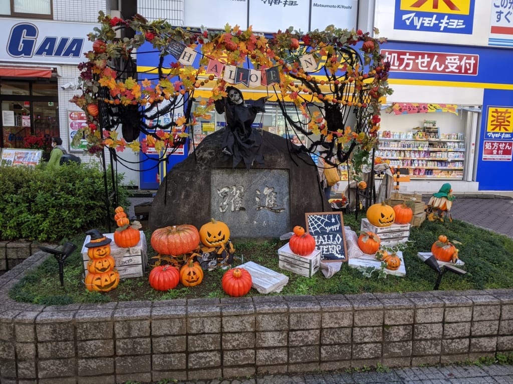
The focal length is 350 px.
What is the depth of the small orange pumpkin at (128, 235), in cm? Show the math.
Edges: (113, 237), (140, 237)
Real span ~ 29.3 cm
Span in the image = 140 - 113 = 27 px
Depth = focal length * real span / span in the image = 350 * 29.3 / 27 = 379.8 cm
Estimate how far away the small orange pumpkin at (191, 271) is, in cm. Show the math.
Edges: (191, 259), (191, 287)
Real span ~ 29.7 cm
Span in the image = 287 - 259 = 28 px
Depth = focal length * real span / span in the image = 350 * 29.7 / 28 = 371.2 cm
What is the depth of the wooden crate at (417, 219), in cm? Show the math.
Edges: (418, 213), (418, 226)
Real span ~ 23.0 cm
Span in the image = 226 - 213 = 13 px
Depth = focal length * real span / span in the image = 350 * 23.0 / 13 = 619.2 cm
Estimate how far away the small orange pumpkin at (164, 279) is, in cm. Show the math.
Edges: (148, 277), (179, 277)
Real span ~ 31.6 cm
Span in the image = 179 - 148 = 31 px
Depth = focal length * real span / span in the image = 350 * 31.6 / 31 = 356.8 cm
